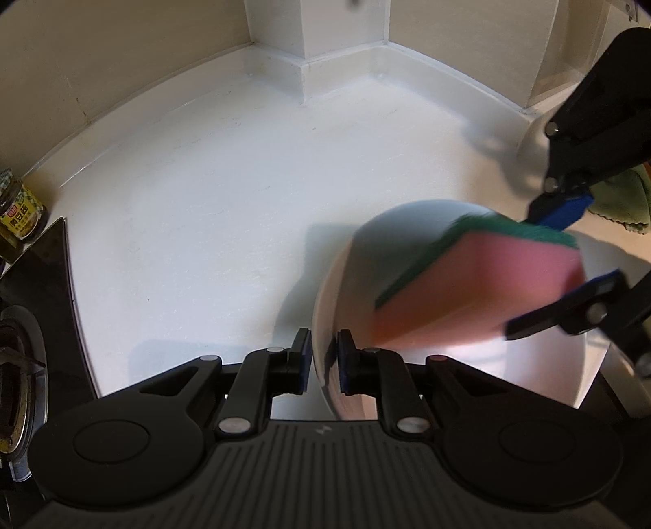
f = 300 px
Q: how far is the surface at [233, 232] from the surface at [134, 140] in real life
[A] 105 millimetres
[B] 52 millimetres
[C] 432 millimetres
[D] 213 millimetres
A: D
Q: camera to the surface at [243, 92] distance pls
[A] 150 millimetres
[B] 315 millimetres
[C] 1399 millimetres
[D] 664 millimetres
A: B
Q: For this image, determine the depth of the surface at [189, 238].
[A] 105 millimetres
[B] 214 millimetres
A: B
Q: What's the depth to the surface at [301, 31]?
[A] 226 millimetres
[B] 50 millimetres
[C] 482 millimetres
[D] 106 millimetres
A: A
Q: Ranking the surface at [134, 140] and the surface at [350, 163] by distance from the camera, which comes out farther?
[A] the surface at [350, 163]
[B] the surface at [134, 140]
A: B
